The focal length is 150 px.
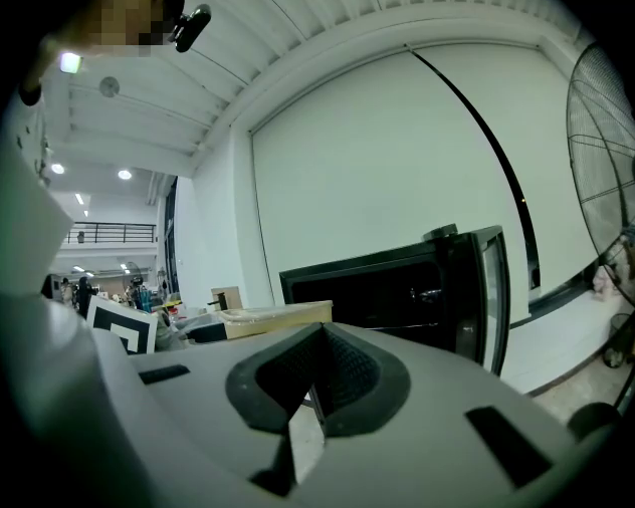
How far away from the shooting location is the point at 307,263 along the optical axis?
103.4cm

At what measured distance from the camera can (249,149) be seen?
1.32 meters

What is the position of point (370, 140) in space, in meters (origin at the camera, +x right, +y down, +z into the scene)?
(0.321, -0.698, 0.766)

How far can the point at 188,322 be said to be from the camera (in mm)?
971

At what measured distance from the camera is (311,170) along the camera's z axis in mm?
985

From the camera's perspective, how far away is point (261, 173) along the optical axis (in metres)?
1.26

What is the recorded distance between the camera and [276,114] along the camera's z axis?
1.17 m

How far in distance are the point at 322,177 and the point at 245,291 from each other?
99.6 centimetres

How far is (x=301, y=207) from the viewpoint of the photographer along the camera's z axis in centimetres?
104.1

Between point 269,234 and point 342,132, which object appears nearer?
point 342,132

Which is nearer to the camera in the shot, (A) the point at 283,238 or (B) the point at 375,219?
(B) the point at 375,219

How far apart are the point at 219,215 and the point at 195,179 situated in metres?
1.22

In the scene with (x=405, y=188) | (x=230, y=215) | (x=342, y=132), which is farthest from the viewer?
(x=230, y=215)

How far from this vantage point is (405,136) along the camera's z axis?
25.94 inches

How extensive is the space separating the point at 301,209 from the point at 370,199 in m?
0.47

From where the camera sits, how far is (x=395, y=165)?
0.71m

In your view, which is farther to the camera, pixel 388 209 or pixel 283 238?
pixel 283 238

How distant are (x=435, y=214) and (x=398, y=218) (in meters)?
0.19

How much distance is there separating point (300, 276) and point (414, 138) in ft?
3.15

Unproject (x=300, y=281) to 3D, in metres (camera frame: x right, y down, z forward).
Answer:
(-0.039, 0.066, 0.357)

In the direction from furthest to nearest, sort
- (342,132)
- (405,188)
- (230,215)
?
1. (230,215)
2. (342,132)
3. (405,188)

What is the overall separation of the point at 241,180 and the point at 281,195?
0.46 m

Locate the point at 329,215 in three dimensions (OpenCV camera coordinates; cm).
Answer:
(7.3, -24.4, 93.6)
